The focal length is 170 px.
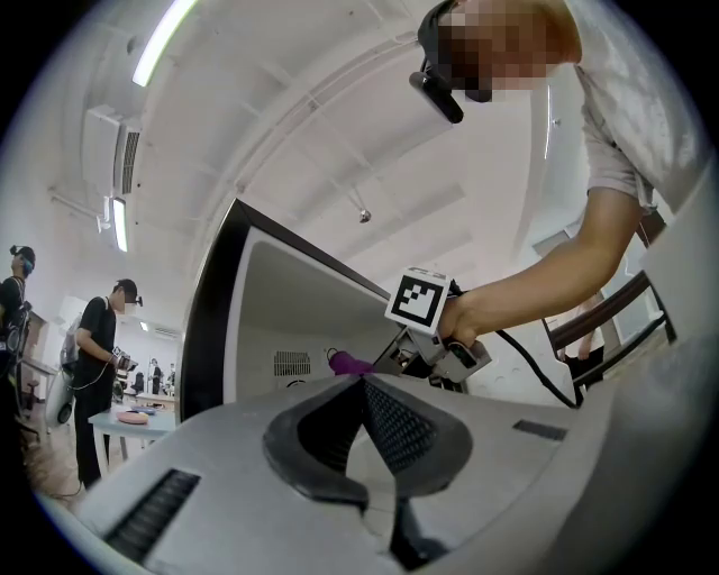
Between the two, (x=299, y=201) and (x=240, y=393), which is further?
(x=299, y=201)

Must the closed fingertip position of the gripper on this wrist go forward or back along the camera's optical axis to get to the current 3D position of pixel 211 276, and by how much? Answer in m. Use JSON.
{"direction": "back", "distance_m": 0.020}

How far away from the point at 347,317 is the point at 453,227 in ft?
13.680

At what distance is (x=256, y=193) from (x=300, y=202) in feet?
2.465

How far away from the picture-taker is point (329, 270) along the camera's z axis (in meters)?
0.204

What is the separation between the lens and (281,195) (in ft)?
8.113

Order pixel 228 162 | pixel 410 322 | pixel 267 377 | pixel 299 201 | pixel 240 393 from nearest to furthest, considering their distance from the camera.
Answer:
pixel 410 322 → pixel 240 393 → pixel 267 377 → pixel 228 162 → pixel 299 201

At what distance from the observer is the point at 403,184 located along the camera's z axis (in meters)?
2.651

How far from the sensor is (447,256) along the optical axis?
4.353 m

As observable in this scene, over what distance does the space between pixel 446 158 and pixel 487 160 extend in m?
0.736

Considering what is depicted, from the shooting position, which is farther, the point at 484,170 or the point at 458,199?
the point at 458,199

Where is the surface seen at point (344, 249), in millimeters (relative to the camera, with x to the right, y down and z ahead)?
(-359, -844, 3794)

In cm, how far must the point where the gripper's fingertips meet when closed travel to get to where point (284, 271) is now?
13.4

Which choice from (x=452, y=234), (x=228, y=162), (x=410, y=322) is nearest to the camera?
(x=410, y=322)

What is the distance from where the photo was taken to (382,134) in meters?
1.912

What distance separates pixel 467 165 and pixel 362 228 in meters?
2.339

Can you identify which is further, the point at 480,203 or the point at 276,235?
the point at 480,203

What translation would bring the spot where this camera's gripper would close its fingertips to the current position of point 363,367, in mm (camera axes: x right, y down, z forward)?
(-3, 76, 145)

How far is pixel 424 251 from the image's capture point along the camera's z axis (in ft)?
13.667

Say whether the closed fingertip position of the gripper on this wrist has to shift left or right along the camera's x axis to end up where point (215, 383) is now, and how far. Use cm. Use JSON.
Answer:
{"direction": "left", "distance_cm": 8.8}

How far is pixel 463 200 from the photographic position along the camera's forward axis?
9.676ft

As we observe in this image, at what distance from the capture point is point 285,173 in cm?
216.7

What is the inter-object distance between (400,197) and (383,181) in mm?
473

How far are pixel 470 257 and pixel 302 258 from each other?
5157 millimetres

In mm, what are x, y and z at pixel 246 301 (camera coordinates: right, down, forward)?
(-162, 21, 215)

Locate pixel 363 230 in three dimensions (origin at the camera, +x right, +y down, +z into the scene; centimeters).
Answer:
(6.9, -116.4, 340.7)

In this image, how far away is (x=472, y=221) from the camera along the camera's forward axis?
329.6 centimetres
